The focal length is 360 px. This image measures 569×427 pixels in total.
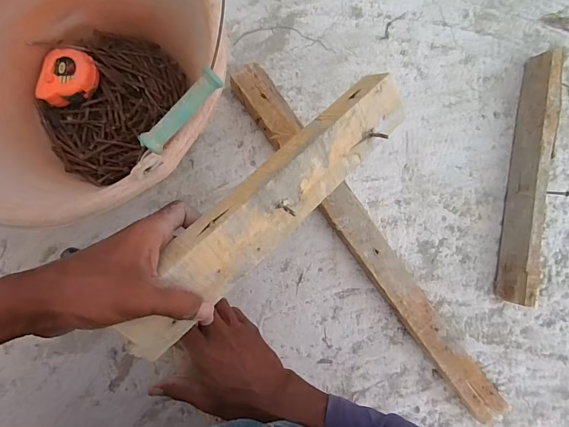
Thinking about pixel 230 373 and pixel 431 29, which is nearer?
pixel 230 373

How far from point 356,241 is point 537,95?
13.63 inches

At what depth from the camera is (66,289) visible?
0.795ft

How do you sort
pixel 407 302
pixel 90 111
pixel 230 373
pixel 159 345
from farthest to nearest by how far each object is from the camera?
pixel 407 302
pixel 90 111
pixel 230 373
pixel 159 345

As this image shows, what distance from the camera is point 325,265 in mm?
526

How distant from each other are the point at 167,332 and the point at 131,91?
310 mm

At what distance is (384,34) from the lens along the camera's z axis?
1.734 feet

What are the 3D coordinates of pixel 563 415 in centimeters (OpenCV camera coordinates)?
(44.5, 32.2, 56.6)

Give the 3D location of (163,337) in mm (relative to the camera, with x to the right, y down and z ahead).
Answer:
(-98, 100, 300)

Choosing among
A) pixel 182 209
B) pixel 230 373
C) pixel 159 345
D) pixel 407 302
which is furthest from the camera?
pixel 407 302

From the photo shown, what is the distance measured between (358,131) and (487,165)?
0.301 metres

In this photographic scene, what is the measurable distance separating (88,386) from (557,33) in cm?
85.2

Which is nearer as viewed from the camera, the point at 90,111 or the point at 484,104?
the point at 90,111

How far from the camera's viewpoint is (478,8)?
0.541 m

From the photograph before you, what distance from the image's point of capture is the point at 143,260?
0.930 feet

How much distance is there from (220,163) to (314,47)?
0.213m

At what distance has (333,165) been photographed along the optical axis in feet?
1.191

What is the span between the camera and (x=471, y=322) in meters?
0.556

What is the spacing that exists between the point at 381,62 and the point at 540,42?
0.261m

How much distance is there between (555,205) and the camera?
0.567 metres

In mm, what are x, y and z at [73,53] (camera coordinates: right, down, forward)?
(-241, -183, 428)

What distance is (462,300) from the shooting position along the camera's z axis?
1.818 feet

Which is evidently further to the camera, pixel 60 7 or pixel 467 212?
pixel 467 212
